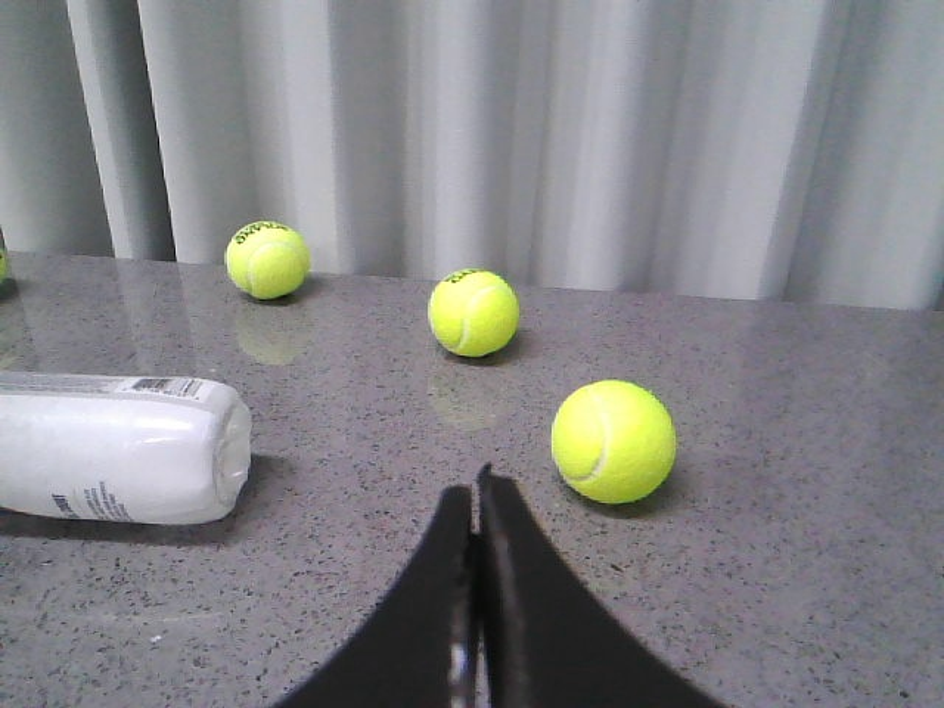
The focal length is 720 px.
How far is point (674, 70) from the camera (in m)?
0.628
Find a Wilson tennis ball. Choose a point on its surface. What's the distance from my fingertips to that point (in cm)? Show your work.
Where the fingertips would meet: at (486, 536), depth ≈ 11.7 cm
Wilson tennis ball: at (474, 306), depth ≈ 52.1 cm
Ahead = object depth - fingertip depth = 52.1 - 11.7 = 40.4 cm
Right of the fingertips ≈ 0.2 cm
Down from the fingertips ≈ -5.4 cm
Straight-line distance = √(ahead² + right² + down²) = √(40.4² + 0.2² + (-5.4)²) = 40.8 cm
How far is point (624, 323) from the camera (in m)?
0.624
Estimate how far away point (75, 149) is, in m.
0.708
